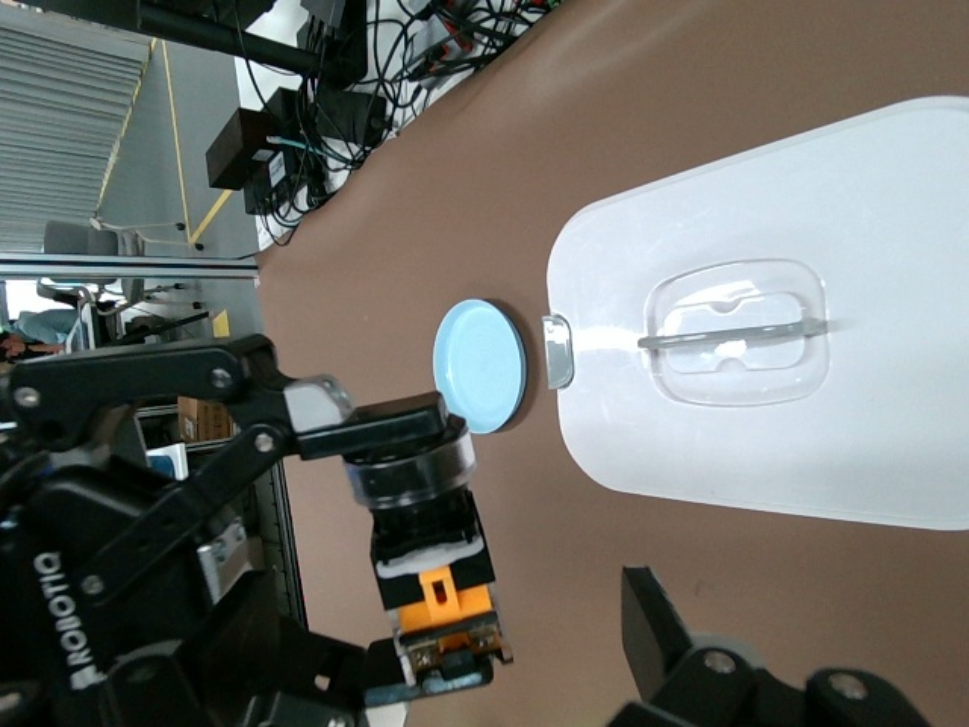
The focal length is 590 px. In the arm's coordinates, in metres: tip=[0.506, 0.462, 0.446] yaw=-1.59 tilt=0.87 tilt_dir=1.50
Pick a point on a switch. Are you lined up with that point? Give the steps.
Switch: at (435, 564)
Going straight down, the gripper lands at: (831, 435)
Error right in the image ≈ 0.018 m (measured in the arm's xy plane; from this camera angle, the point appears left of the landing spot)
Error up in the image ≈ 0.015 m (measured in the arm's xy plane; from this camera angle, the point appears below the landing spot)
Image right, in the arm's axes = (cos(yaw), sin(yaw)) = (cos(-1.59), sin(-1.59)) = (-0.019, -1.000)
Image up, in the arm's axes = (-sin(yaw), cos(yaw)) = (1.000, -0.019)
Move = error right × image right + error up × image up = 0.018 × (-0.019, -1.000) + 0.015 × (1.000, -0.019) = (0.015, -0.018) m
New position = tip + move = (0.506, 0.462) + (0.015, -0.018) = (0.521, 0.444) m
Distance to move = √(0.015² + (-0.018)²) = 0.023 m
Lined up (within 0.02 m)? 0.023 ≥ 0.02, so no
